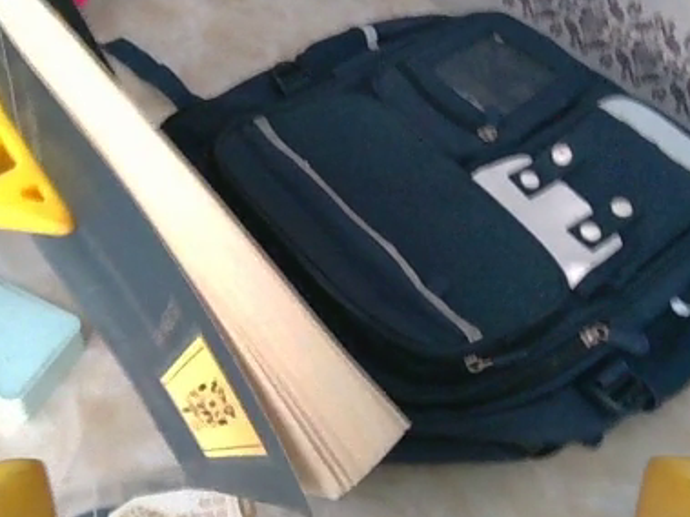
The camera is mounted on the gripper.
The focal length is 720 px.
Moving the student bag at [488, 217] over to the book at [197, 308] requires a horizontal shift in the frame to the left.
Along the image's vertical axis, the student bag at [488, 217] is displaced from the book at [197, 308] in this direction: up.
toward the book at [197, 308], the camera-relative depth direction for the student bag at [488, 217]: closer
